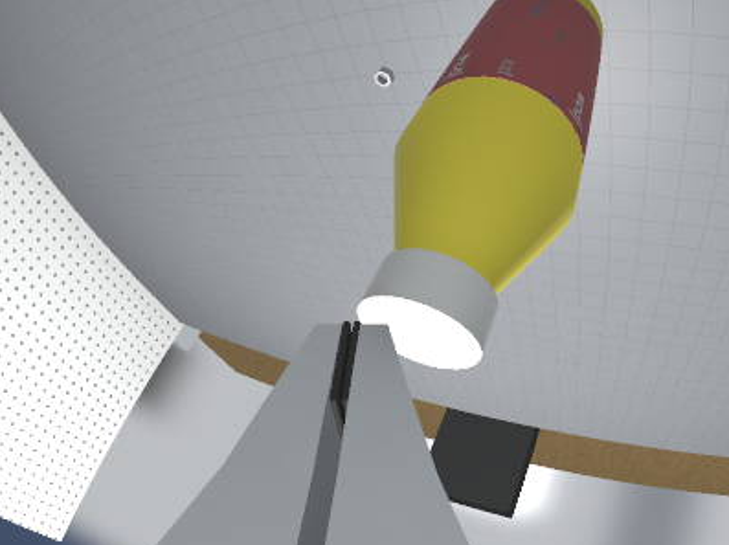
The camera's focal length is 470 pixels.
The distance from the fingertips to the bottle at [487, 171] is 0.051 meters.
The distance between the lens and the nut at [381, 79] is 0.250 meters.
Centering the tool tip on the spot at pixel [698, 134] calls for a sideways translation of 0.155 meters right.
Moving straight along its axis, the tool tip reaches the level of the spot at pixel [698, 134] after 0.123 meters.
To grasp the spot at pixel [726, 232], the jaws have to slide right.
Seen from the camera, the spot at pixel [526, 6] lies at a depth of 0.152 meters.
